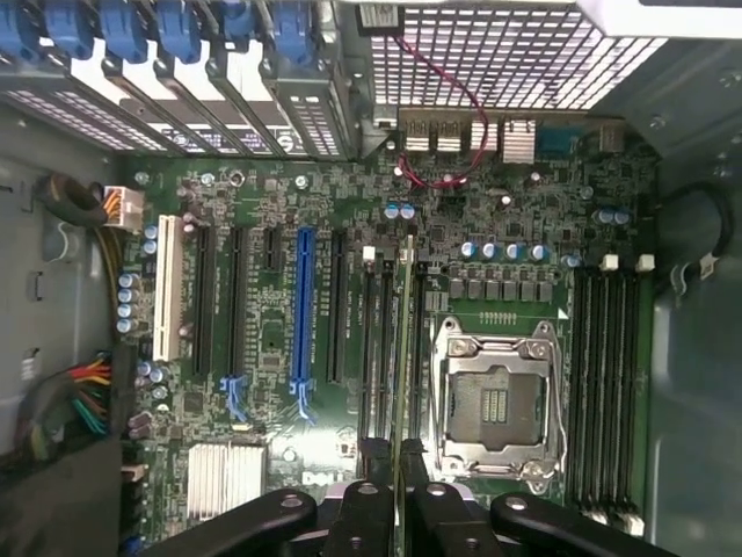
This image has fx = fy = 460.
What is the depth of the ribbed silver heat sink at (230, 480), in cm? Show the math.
True size: about 4.6 cm
Endpoints: (188, 480), (266, 480)
Apparent size = 266 - 188 = 78 px
Depth = focal length * true size / apparent size = 460 * 4.6 / 78 = 27.1 cm
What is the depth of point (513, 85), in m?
0.209
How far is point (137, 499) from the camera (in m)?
0.278
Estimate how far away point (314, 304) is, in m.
0.276
